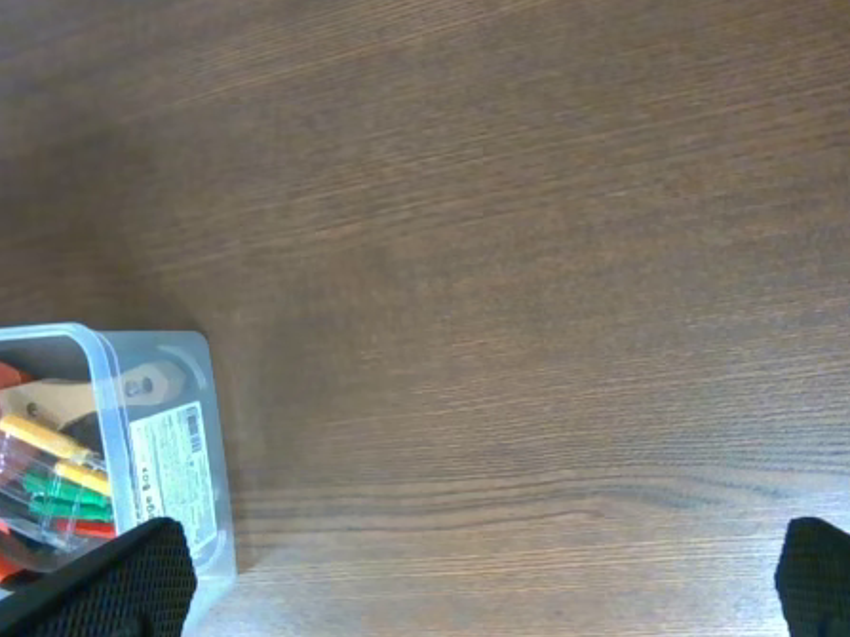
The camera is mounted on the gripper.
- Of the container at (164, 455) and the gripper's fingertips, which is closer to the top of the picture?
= the container at (164, 455)
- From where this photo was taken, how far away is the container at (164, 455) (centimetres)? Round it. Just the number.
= 32
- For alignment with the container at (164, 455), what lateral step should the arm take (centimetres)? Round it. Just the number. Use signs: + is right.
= -16
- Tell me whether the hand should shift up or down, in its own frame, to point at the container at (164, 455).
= down
